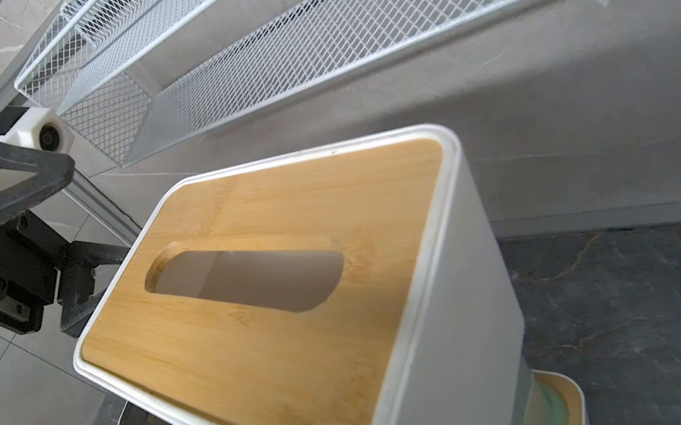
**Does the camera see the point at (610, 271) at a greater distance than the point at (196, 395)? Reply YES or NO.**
YES

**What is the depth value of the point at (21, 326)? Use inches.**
8.6

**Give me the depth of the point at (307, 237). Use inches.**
6.2

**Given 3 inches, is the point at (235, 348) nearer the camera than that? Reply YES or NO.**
NO

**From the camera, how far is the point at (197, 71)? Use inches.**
16.5

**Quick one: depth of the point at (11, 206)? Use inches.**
6.1

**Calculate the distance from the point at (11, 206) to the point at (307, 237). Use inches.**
5.3

